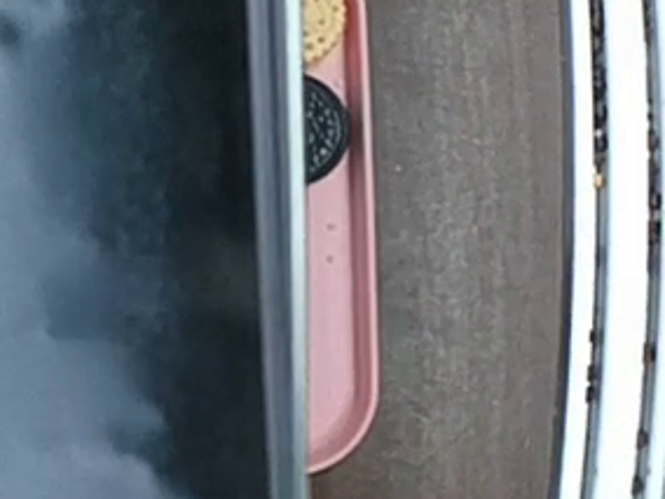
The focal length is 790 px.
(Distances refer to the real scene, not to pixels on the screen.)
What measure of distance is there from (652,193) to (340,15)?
0.164m

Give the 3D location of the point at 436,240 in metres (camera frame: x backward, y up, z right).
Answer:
(-0.329, 0.004, 0.043)

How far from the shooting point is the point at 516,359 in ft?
1.095

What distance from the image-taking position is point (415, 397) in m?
0.325

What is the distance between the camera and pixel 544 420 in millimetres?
335

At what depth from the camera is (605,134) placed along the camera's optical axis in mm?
346

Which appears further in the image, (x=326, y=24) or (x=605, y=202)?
(x=605, y=202)

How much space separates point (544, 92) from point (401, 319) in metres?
0.121

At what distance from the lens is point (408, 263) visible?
0.326 meters

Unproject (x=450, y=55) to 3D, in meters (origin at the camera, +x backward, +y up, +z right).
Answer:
(-0.333, 0.084, 0.051)

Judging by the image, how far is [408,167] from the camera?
328mm

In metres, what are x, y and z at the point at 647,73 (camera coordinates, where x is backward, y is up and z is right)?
(-0.352, 0.087, 0.149)

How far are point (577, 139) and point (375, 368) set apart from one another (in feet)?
0.451

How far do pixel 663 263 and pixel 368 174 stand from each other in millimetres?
147

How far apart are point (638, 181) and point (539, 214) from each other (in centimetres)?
5.4

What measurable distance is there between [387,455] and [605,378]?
10.8 centimetres

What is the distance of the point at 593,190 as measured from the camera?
0.344m

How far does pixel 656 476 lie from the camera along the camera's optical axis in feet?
1.130

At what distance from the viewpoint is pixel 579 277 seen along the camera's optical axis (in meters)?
0.341
